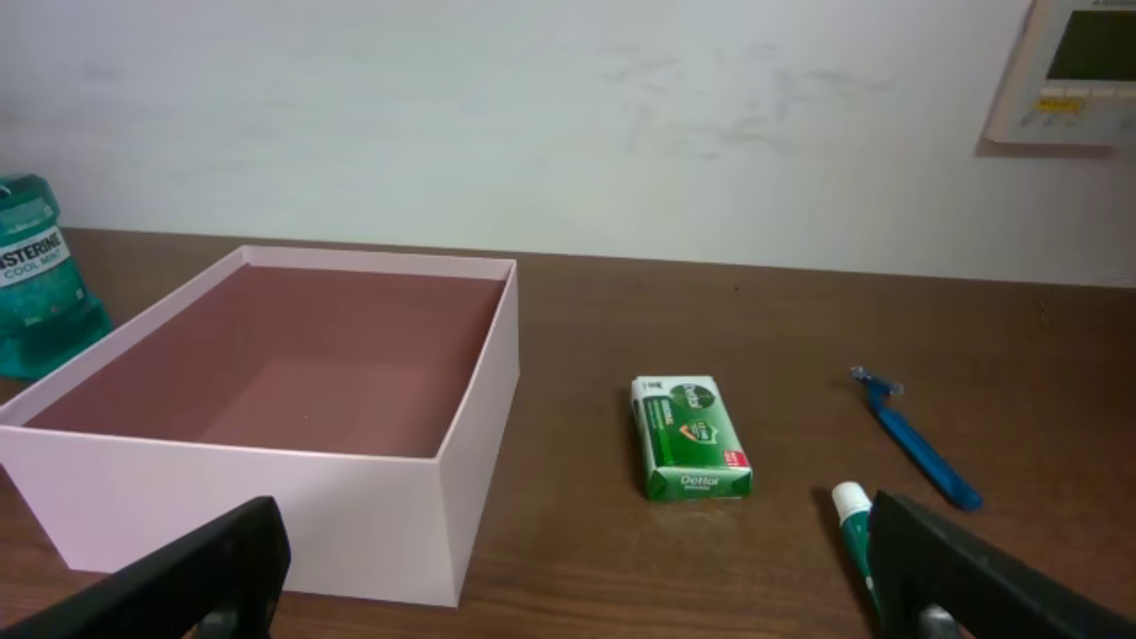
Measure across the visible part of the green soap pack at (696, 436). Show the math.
Physical span ≈ 5.5 cm
Opposite edges: (641, 439), (735, 434)
Span in pixels = sqrt((735 - 641)^2 + (439 - 434)^2) = 94 px
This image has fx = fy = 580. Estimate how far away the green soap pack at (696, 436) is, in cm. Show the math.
Depth = focal length * physical span / span in pixels = 580 * 5.5 / 94 = 33.9 cm
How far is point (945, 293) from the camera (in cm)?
56.9
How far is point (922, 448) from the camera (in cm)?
35.5
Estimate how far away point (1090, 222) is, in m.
0.562
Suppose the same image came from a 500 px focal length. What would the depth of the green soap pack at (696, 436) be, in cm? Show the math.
Depth = focal length * physical span / span in pixels = 500 * 5.5 / 94 = 29.3 cm
